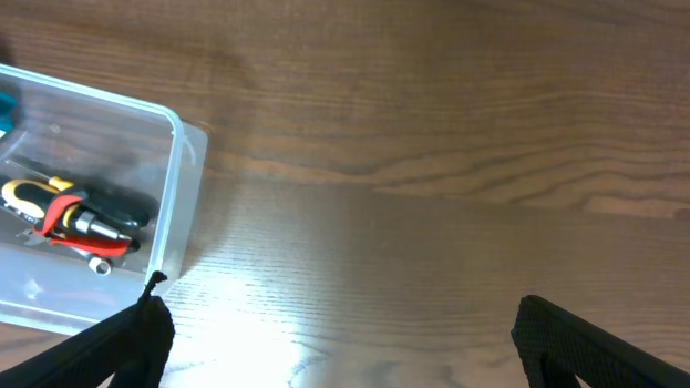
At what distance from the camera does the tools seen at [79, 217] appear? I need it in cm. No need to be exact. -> About 32 cm.
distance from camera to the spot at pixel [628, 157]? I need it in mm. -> About 375 mm.
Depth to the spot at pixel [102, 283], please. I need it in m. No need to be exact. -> About 0.37 m.
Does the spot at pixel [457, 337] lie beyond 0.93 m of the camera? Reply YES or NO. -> NO.
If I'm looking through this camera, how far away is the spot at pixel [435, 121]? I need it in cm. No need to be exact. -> About 36 cm.
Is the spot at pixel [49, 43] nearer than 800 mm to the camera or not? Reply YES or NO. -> YES.
